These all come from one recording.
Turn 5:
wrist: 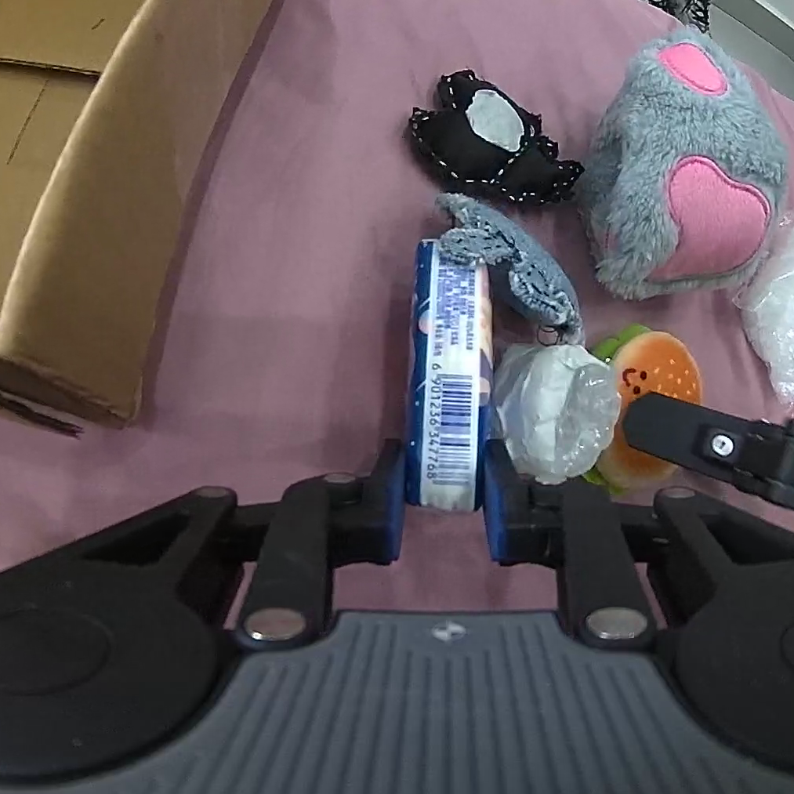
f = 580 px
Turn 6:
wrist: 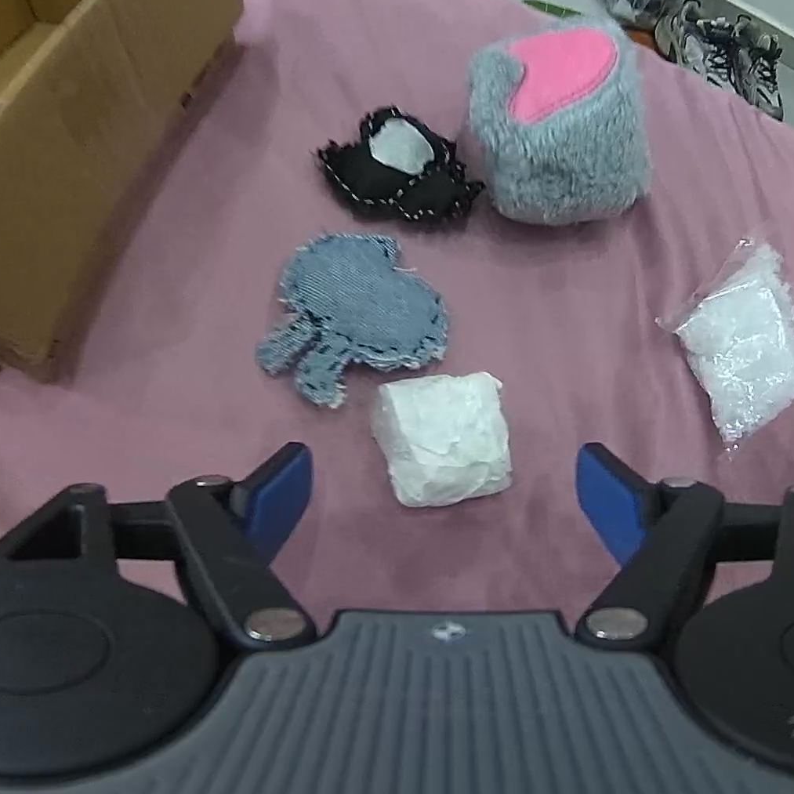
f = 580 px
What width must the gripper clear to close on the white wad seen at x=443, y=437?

41 mm

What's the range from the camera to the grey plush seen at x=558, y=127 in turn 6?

193 mm

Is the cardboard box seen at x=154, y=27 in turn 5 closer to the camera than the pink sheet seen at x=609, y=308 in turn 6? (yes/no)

yes

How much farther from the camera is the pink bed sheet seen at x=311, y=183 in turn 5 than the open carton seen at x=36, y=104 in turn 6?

59 mm

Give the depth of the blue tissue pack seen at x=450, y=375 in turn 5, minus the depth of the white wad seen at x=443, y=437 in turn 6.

-35 mm

